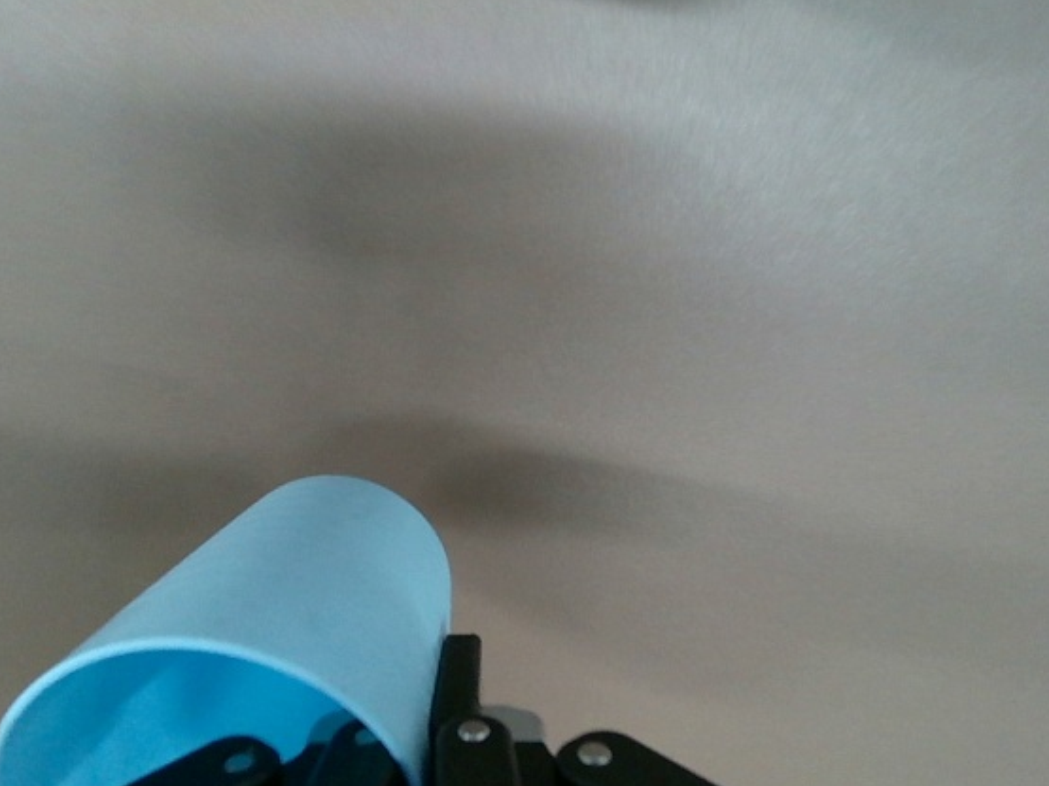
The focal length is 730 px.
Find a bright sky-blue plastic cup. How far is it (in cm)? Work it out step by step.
Position in the image: (305, 616)
Edge pixels: (55, 666), (438, 651)
Span in pixels = sqrt((438 - 55)**2 + (666 - 651)**2) = 383 px
Real span ~ 6.5 cm
Distance from the camera = focal length * real span / span in pixels = 730 * 6.5 / 383 = 12.4 cm
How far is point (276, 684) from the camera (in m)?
0.180
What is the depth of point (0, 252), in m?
0.224
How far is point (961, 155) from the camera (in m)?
0.185
